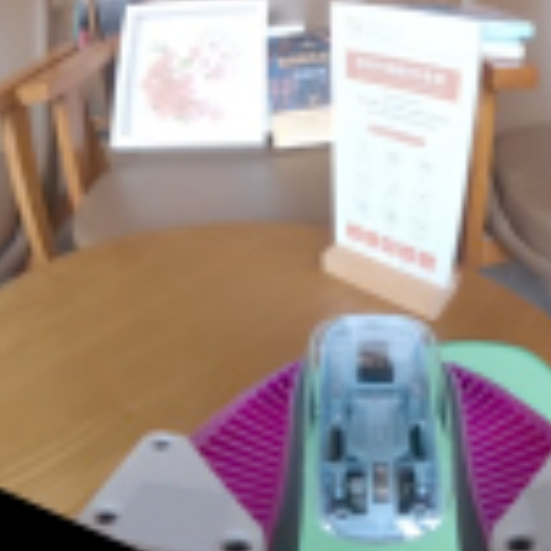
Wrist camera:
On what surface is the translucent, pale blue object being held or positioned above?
A wooden table.
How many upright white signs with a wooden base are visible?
One sign.
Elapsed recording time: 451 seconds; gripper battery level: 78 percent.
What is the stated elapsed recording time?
451 seconds.
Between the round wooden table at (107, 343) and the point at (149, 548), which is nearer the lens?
the point at (149, 548)
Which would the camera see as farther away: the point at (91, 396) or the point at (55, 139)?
the point at (55, 139)
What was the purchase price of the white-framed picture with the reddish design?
The price of the framed picture cannot be determined from the photo.
